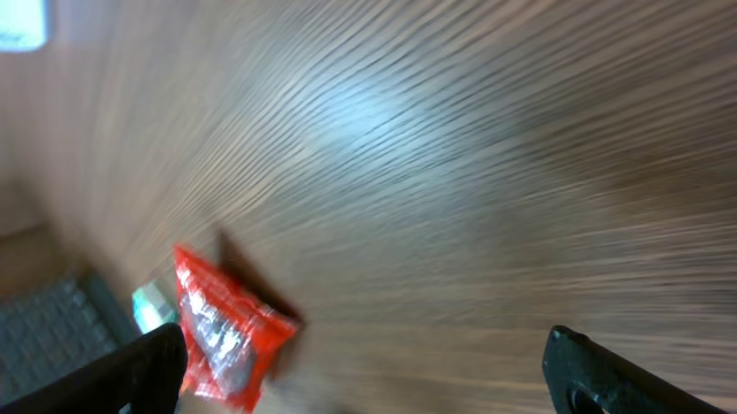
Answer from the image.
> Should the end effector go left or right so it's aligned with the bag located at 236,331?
Left
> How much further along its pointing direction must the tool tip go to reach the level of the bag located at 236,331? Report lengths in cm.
12 cm
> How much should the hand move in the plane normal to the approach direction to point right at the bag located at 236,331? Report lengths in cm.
Left by 9 cm, down by 11 cm
